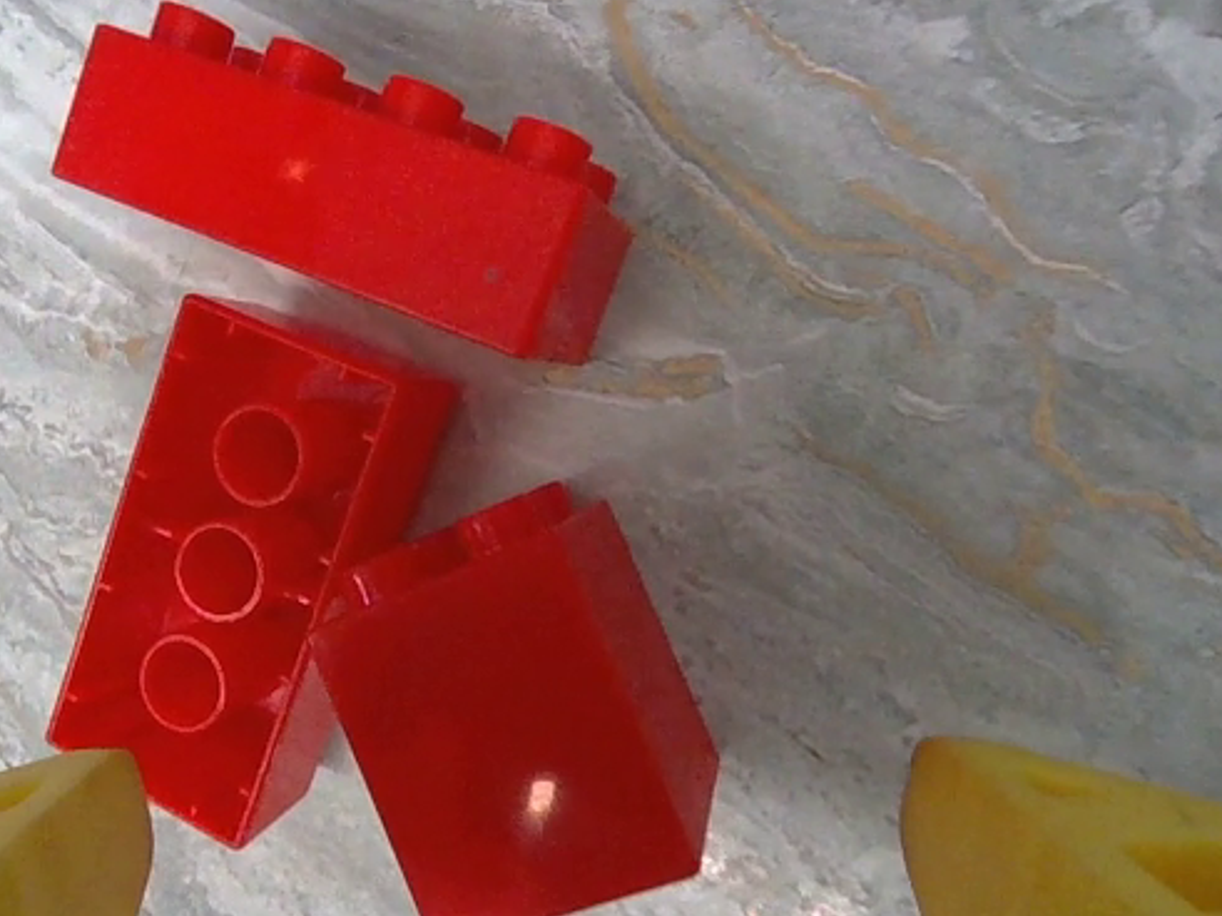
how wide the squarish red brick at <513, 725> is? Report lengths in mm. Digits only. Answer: 41
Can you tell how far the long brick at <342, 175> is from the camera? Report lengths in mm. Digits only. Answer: 106
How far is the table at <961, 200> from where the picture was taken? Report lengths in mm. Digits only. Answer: 118
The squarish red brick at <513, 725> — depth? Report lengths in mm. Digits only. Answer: 102
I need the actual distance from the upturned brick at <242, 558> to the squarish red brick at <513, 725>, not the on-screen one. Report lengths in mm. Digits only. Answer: 45
